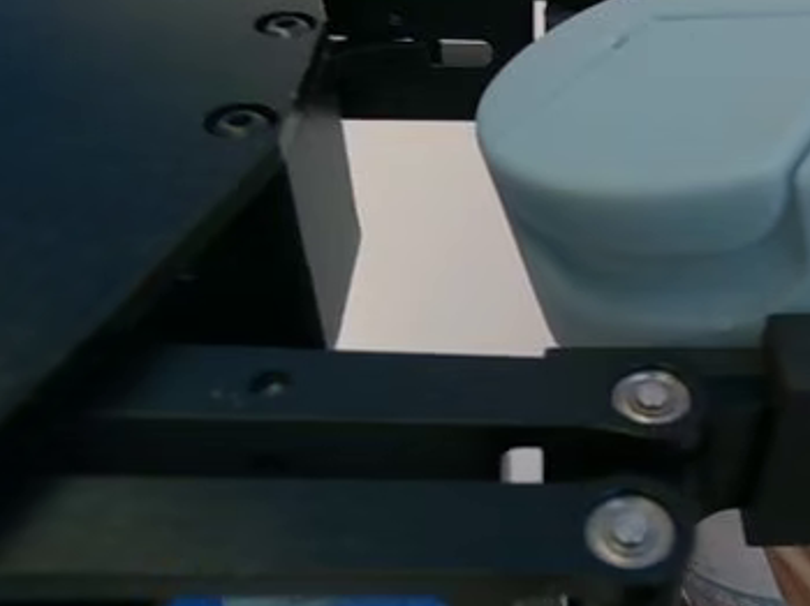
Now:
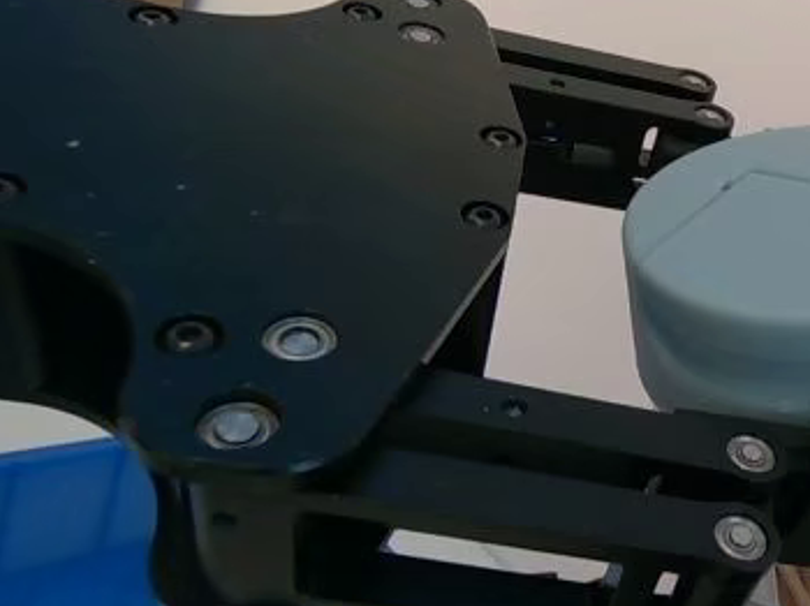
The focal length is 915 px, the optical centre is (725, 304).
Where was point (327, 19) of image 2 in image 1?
moved
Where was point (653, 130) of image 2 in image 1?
moved
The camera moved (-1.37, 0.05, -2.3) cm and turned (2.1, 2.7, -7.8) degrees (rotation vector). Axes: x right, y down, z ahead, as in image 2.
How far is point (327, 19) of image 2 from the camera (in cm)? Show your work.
In image 1: it moved, so can't triangulate
Depth ≈ 14.0 cm
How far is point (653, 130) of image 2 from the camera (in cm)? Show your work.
In image 1: it moved, so can't triangulate
Depth ≈ 15.4 cm
